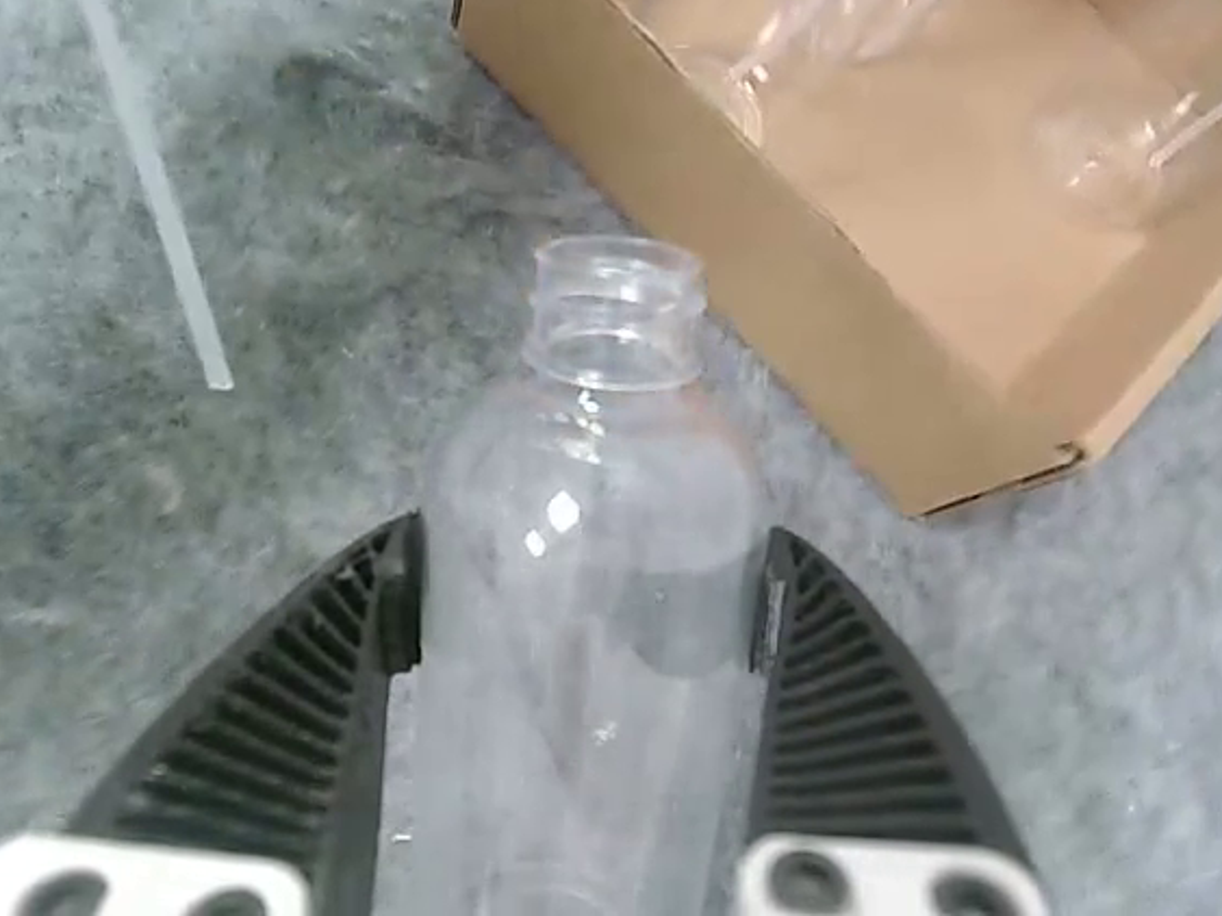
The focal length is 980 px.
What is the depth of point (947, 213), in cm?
24.2
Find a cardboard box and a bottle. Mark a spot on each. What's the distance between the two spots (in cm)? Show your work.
Cardboard box: at (945, 341), depth: about 17.5 cm
Bottle: at (591, 697), depth: about 12.7 cm
Difference in the image plane: about 8.0 cm
Depth difference = 17.5 - 12.7 = 4.8 cm
Distance = sqrt(difference in the image plane^2 + depth difference^2) = sqrt(8.0^2 + 4.8^2) = 9.3 cm
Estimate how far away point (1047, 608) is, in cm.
21.4
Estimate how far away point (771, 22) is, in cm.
24.6
